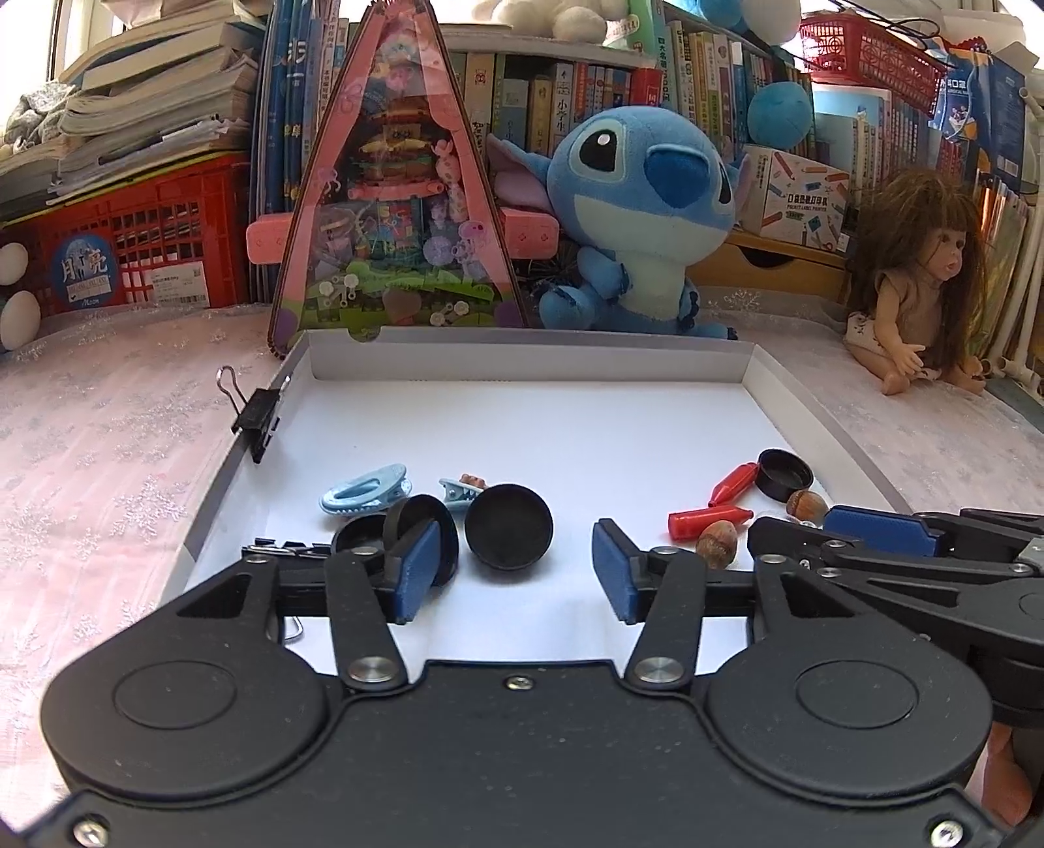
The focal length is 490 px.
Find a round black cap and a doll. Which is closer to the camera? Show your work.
Round black cap: at (509, 525), depth ≈ 18.0 cm
Doll: at (927, 281), depth ≈ 35.8 cm
Compare the depths: 18.0 < 35.8
Closer to the camera: round black cap
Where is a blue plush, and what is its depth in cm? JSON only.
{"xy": [646, 209], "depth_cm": 29.6}
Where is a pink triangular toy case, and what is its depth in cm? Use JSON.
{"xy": [397, 196], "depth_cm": 28.9}
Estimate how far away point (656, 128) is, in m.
0.281
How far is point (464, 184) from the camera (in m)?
0.283
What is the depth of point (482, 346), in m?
0.291
